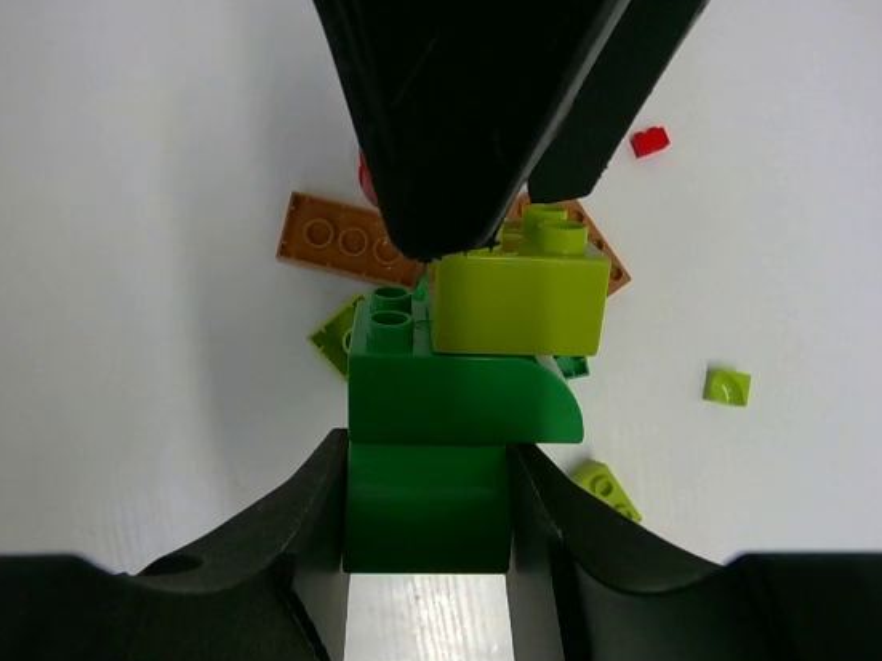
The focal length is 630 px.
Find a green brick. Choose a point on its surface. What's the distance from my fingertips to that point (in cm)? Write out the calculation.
Where the fingertips would meet: pixel (428, 445), depth ≈ 14.9 cm
Green brick: pixel (426, 504), depth ≈ 11.8 cm
Forward = object depth - fingertip depth = 11.8 - 14.9 = -3.1 cm
Right of the fingertips ≈ 0.0 cm
Down from the fingertips ≈ 0.7 cm
Total distance = √(forward² + right² + down²) = √((-3.1)² + 0.0² + 0.7²) = 3.2 cm
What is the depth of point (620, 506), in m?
0.283
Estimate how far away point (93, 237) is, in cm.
28.1
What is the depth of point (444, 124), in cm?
7.1
